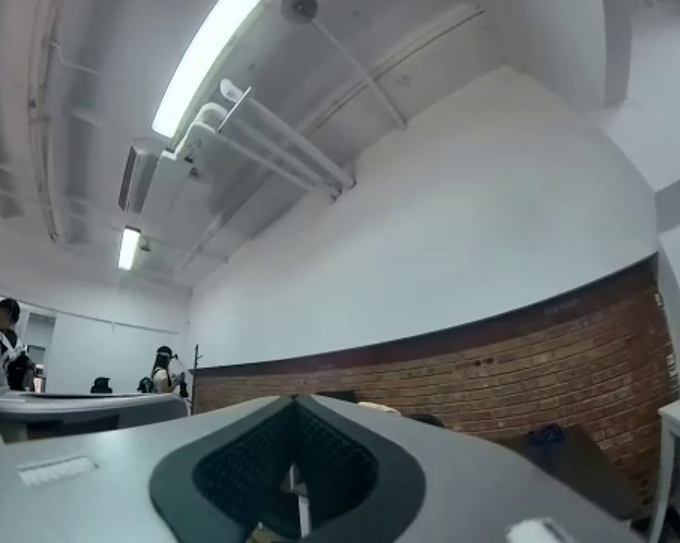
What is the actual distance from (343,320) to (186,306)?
3.61 m

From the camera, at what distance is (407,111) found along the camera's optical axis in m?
1.76

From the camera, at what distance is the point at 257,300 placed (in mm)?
2472

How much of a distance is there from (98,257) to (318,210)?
3951 mm

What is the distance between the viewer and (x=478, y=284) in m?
1.22

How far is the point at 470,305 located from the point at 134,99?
9.349ft

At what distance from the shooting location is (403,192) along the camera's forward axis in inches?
66.17

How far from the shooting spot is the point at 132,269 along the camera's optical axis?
3077 mm

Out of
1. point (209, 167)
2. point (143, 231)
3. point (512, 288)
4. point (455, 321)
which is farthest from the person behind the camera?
point (143, 231)

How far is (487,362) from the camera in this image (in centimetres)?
116.4

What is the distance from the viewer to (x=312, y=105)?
1693 millimetres

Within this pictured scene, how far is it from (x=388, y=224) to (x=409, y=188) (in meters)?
0.32

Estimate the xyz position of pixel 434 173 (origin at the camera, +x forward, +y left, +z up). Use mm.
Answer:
(1554, -688, 701)

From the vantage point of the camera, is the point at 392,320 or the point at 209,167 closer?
the point at 392,320

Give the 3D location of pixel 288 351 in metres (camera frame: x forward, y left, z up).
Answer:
(1.969, 0.458, -0.743)

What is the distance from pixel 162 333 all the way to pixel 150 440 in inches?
178.93

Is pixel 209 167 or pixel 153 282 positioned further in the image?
pixel 153 282

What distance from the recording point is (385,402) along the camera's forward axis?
1.44 meters

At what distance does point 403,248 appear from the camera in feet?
5.15

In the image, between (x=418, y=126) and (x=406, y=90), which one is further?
(x=418, y=126)

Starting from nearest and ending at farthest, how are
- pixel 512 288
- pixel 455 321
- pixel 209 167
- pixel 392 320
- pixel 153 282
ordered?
1. pixel 512 288
2. pixel 455 321
3. pixel 392 320
4. pixel 209 167
5. pixel 153 282

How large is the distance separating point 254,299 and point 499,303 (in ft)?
7.64

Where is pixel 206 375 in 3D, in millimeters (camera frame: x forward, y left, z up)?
(3098, 2166, -1731)
